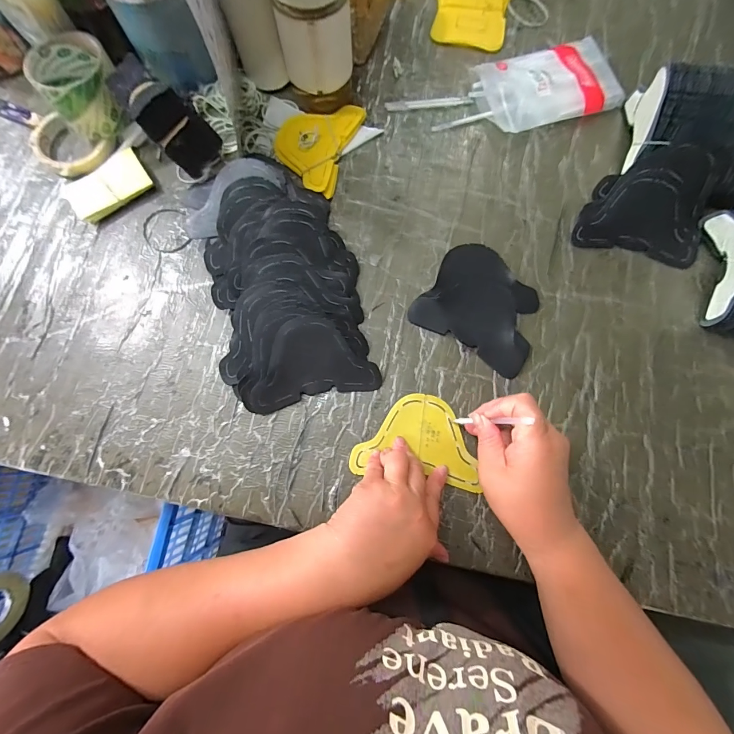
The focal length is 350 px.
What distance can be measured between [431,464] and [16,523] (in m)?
0.853

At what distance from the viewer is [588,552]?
272 millimetres

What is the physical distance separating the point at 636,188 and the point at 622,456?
29.7cm

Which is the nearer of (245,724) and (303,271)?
(245,724)

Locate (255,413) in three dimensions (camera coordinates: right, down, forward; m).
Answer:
(-0.119, 0.049, 0.368)

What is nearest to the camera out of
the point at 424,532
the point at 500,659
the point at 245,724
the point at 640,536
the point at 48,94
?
the point at 245,724

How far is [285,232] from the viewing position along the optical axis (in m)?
0.371

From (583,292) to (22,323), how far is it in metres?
0.637

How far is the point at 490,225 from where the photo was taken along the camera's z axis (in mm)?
416

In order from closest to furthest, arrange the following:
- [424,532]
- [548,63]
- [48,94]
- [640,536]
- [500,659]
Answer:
[500,659] → [424,532] → [640,536] → [48,94] → [548,63]

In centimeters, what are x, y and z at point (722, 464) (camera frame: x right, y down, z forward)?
(35.7, 9.8, 34.9)

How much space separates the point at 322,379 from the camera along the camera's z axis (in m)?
0.370

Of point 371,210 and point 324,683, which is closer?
point 324,683

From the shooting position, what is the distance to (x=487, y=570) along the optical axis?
331 millimetres

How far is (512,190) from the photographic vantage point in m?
0.425

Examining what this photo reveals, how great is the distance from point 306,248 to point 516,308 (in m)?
0.239

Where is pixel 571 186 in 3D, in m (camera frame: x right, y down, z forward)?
(0.250, -0.220, 0.425)

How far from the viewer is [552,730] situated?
189mm

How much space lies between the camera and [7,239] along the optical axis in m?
0.417

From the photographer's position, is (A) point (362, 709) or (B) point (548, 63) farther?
(B) point (548, 63)

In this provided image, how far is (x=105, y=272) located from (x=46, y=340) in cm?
9.8

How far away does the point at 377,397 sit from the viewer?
0.372 m

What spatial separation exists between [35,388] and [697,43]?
36.22 inches
